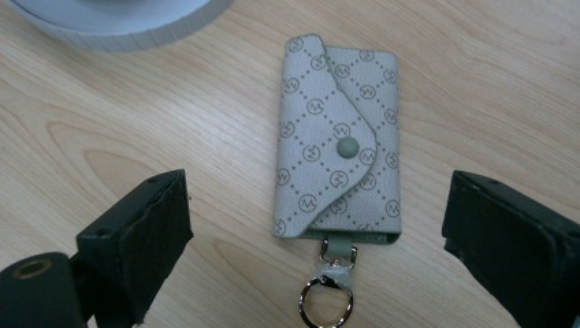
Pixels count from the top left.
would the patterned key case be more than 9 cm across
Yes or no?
no

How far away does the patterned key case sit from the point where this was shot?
roughly 14.1 cm

